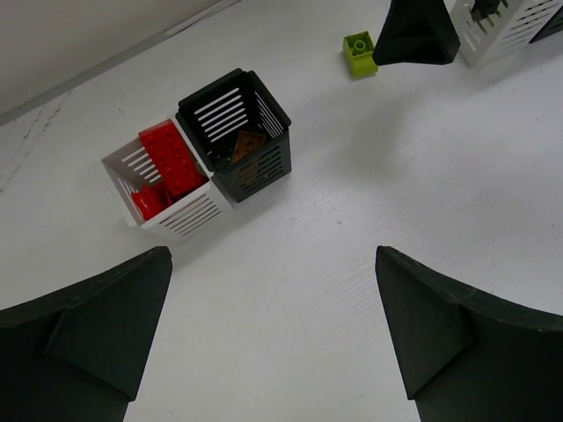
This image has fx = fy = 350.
- Turning the camera which way, right or left, would succeed in moving the white bin at (129, 167) toward the centre of the frame?
- Left.
- Which side edge of the image, right or left, would the white bin at (129, 167) reach first if pushed sideways along the shortest route out?
- Left.
